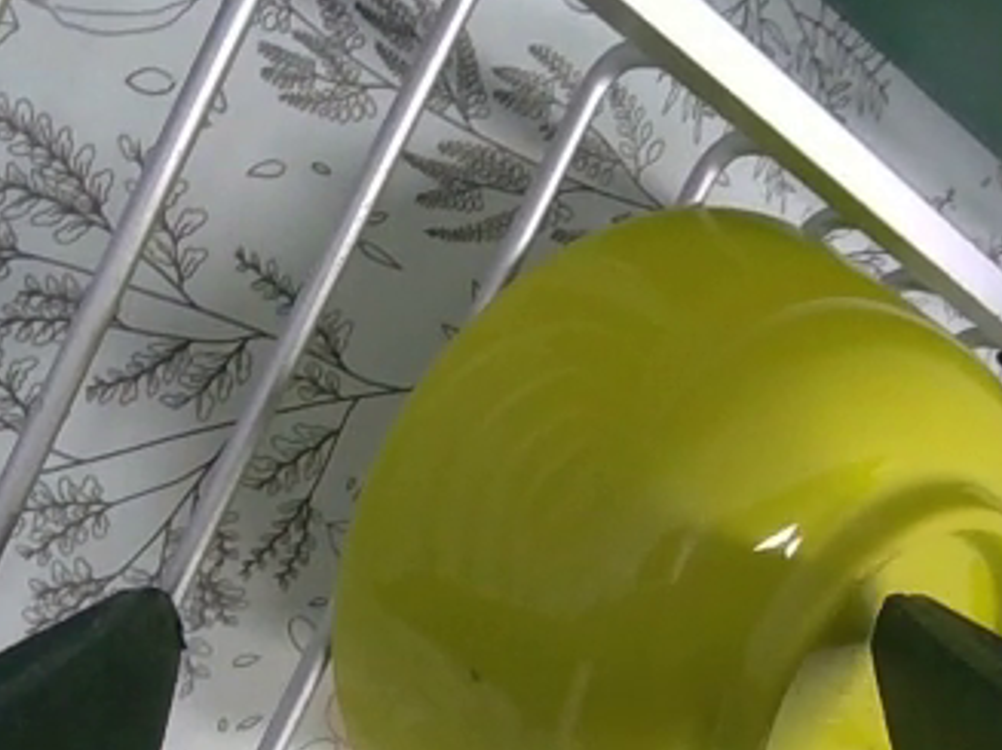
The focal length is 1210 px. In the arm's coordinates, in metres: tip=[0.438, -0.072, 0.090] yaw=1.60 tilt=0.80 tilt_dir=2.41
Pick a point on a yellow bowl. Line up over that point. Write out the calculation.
Yellow bowl: at (651, 500)
Where the gripper would land: (522, 618)
Error right in the picture ≈ 0.007 m
Error up in the picture ≈ 0.019 m
Picture right, in the arm's axes = (cos(yaw), sin(yaw)) = (cos(1.60), sin(1.60)) = (-0.029, 1.000)
Picture up, in the arm's axes = (-sin(yaw), cos(yaw)) = (-1.000, -0.029)
Move = error right × picture right + error up × picture up = 0.007 × (-0.029, 1.000) + 0.019 × (-1.000, -0.029) = (-0.019, 0.006) m
New position = tip + move = (0.438, -0.072) + (-0.019, 0.006) = (0.419, -0.066) m
Length of the move = √((-0.019)² + 0.006²) = 0.01992 m
Lined up already (within 0.02 m)? 0.01992 < 0.02, so yes
